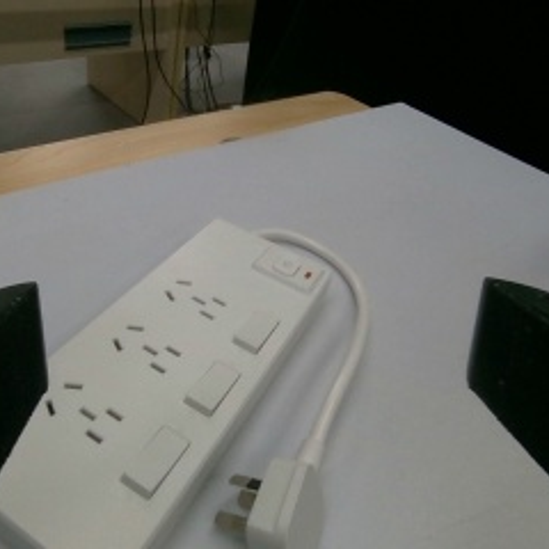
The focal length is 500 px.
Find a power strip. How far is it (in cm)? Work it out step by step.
Location: (161, 371)
Endpoints: (69, 341), (225, 445)
Span in pixels = sqrt((225 - 69)^2 + (445 - 341)^2) = 187 px
True span: about 8.6 cm
Depth = focal length * true span / span in pixels = 500 * 8.6 / 187 = 23.0 cm
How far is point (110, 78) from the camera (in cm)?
189.1
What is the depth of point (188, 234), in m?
0.35
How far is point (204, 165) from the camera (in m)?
0.43
